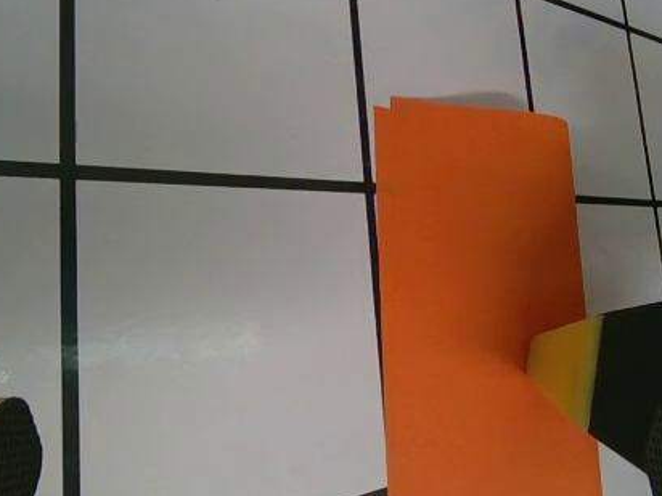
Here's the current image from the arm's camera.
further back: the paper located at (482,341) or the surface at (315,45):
paper located at (482,341)
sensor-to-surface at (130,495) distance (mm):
163
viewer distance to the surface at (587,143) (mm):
306
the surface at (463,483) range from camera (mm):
230
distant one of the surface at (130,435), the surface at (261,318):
surface at (261,318)
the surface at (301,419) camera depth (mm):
194
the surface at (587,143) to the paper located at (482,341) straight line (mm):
126
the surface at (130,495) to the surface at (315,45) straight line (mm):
146
